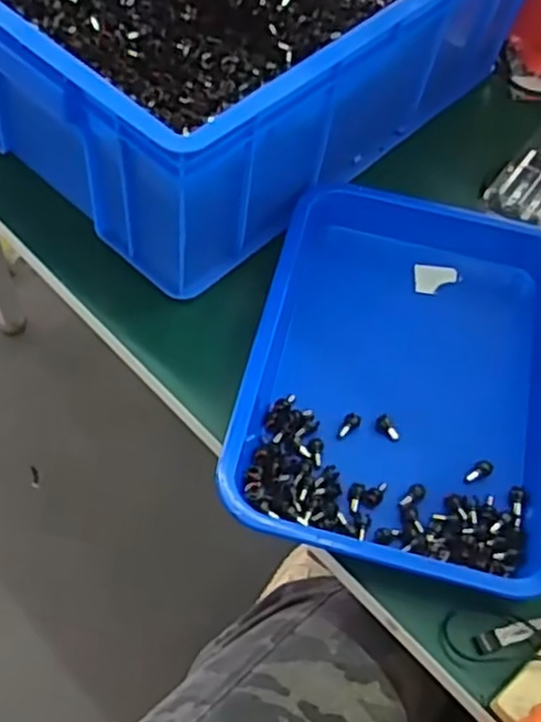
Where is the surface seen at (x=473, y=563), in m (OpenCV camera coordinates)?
(0.135, 0.137, 0.505)

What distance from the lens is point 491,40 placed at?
2.566 feet

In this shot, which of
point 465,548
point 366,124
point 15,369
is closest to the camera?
point 465,548

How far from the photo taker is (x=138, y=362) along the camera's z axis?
597 mm

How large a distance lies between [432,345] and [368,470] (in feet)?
0.459

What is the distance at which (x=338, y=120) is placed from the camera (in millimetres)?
632

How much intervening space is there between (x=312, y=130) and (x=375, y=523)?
310 mm

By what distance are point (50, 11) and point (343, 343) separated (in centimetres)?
36.3

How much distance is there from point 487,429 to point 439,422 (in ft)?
0.120

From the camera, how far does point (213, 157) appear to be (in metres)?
0.521

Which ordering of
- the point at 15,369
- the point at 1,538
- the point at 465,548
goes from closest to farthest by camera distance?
the point at 465,548 → the point at 1,538 → the point at 15,369

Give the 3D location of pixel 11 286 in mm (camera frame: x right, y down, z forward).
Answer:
(-502, -142, 1439)

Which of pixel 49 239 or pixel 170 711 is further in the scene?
pixel 49 239

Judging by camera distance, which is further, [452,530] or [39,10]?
[39,10]

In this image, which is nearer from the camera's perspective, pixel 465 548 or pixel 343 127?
pixel 465 548

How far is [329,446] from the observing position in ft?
1.829

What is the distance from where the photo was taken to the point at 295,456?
1.793 feet

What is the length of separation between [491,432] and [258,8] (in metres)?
0.450

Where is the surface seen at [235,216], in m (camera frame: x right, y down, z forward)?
(-0.029, -0.112, 0.605)

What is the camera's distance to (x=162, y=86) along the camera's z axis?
0.663 meters

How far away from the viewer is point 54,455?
1314 mm

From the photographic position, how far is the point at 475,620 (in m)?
0.497

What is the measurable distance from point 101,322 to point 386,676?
13.72 inches
